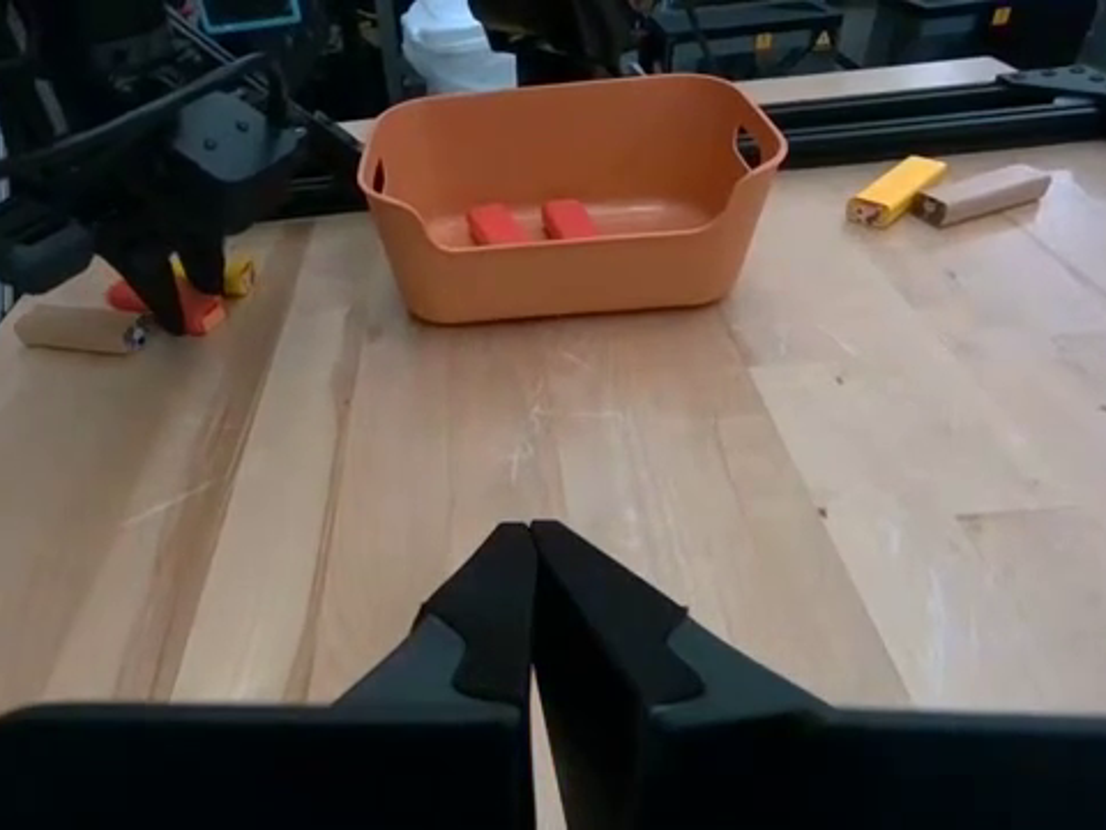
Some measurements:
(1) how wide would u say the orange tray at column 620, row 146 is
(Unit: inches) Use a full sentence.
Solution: The estimated width of the orange tray at column 620, row 146 is 7 inches.
